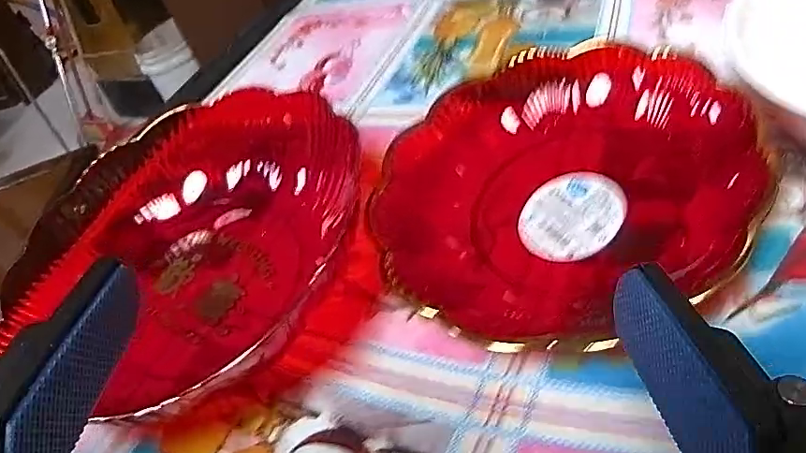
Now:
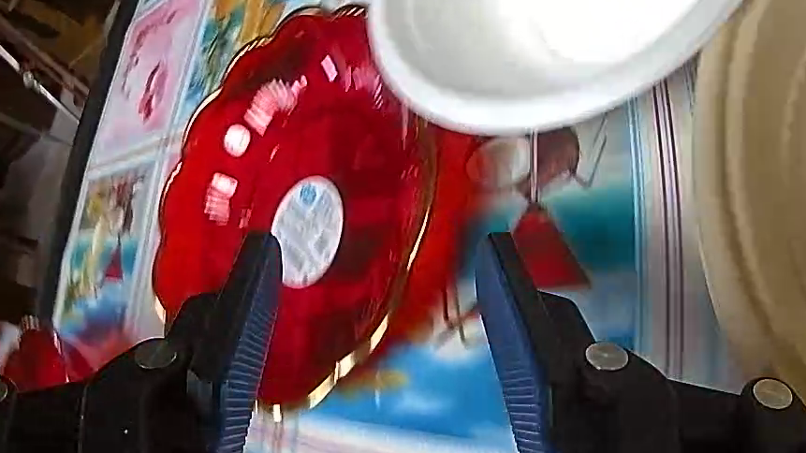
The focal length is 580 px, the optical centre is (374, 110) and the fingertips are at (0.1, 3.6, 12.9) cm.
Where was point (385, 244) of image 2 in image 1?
[672, 240]
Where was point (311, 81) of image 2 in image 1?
[610, 100]
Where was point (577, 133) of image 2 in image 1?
out of view
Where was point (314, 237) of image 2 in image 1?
[584, 222]
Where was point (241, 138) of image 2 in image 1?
[512, 125]
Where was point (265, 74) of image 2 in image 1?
[548, 83]
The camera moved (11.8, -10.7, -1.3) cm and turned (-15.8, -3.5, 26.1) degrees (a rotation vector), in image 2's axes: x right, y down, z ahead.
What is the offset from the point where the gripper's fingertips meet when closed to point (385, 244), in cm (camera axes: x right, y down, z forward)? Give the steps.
Same point in image 1: (672, 240)
Lens distortion: too large to triangulate
Estimated depth ≈ 19.8 cm
Right of the camera = (x - centre x) * depth / focal length = (385 - 374) * 19.8 / 580 = 0.4 cm
Down from the camera = (y - centre y) * depth / focal length = (244 - 110) * 19.8 / 580 = 4.6 cm
From the fingertips = (right, down, depth) - fingertips = (0.4, 4.6, 19.8) - (0.1, 3.6, 12.9) = (0.3, 1.0, 6.9) cm
Between the fingers? no
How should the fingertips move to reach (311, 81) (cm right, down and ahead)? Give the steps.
Same point in image 1: (610, 100)
Lens distortion: small
With the camera's turn undone = (610, 100) rotated by (15.8, 3.5, -26.1) degrees = (600, -187)
Disparity in x = 600 - 311 = 289 px
Pixels from centre = 600 - 374 = 226 px
Depth = (focal length * move right - pixels from centre * move ahead) / disparity = (580 * 11.8 - 226 * (-1.3)) / 289 = (6844 - (-293.8)) / 289 = 7137.8 / 289 = 24.7 cm
Right of the camera = (x - centre x) * depth / focal length = (311 - 374) * 24.7 / 580 = -2.7 cm
Down from the camera = (y - centre y) * depth / focal length = (81 - 110) * 24.7 / 580 = -1.2 cm
From the fingertips = (right, down, depth) - fingertips = (-2.7, -1.2, 24.7) - (0.1, 3.6, 12.9) = (-2.8, -4.8, 11.8) cm
Between the fingers? no
